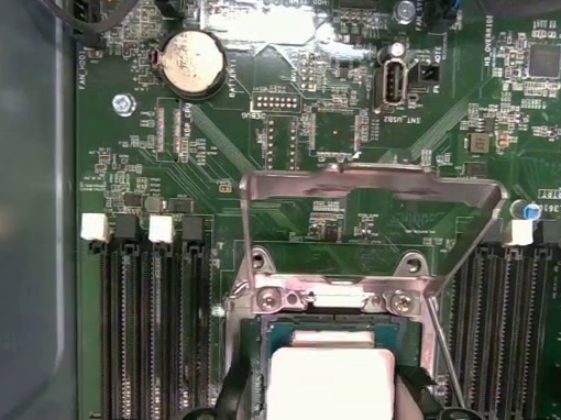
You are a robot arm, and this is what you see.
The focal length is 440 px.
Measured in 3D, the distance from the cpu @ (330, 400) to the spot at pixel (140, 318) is 2.9in.
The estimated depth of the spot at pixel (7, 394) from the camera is 4.8in.
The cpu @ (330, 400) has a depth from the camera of 5.8in.
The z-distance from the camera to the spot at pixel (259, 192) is 4.0in.
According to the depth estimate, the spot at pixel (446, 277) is 6.2in from the camera.
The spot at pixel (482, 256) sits 6.1in from the camera.
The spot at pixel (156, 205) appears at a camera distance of 6.0in.
